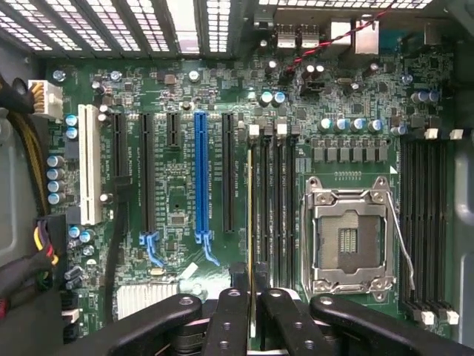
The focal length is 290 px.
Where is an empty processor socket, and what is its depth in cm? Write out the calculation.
Location: (348, 242)
Edges: (348, 189), (348, 293)
Apparent size = 293 − 189 = 104 px
Real size ≈ 8.3 cm
Depth = focal length × real size / apparent size = 290 × 8.3 / 104 = 23.1 cm
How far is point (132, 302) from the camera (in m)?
0.218
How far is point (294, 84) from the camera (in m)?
0.228
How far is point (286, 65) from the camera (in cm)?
22.6
